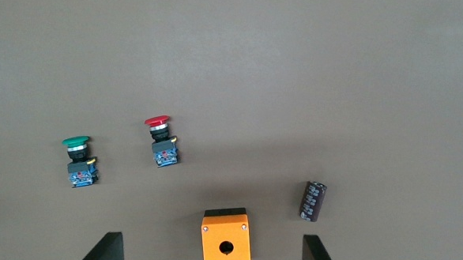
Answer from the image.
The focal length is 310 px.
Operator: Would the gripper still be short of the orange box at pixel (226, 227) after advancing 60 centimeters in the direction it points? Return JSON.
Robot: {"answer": false}
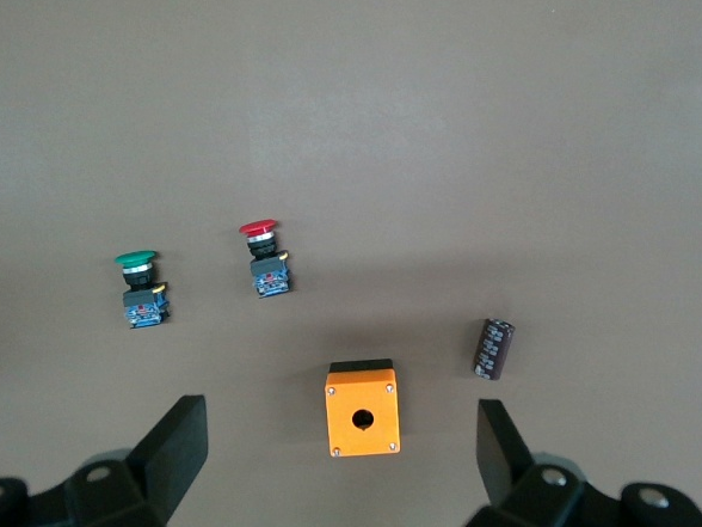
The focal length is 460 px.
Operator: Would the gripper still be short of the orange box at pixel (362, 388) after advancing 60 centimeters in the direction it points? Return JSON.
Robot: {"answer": false}
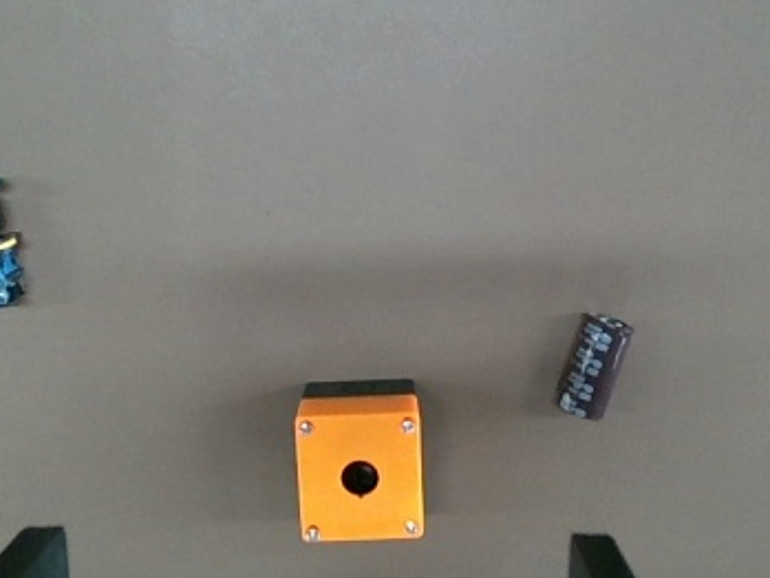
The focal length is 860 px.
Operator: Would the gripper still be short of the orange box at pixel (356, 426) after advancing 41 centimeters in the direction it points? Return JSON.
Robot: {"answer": false}
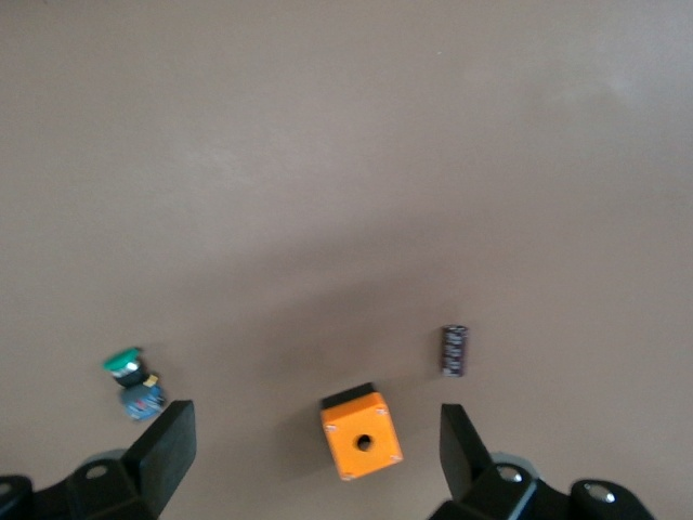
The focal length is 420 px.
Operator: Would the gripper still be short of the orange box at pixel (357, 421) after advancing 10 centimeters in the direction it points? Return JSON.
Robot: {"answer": true}
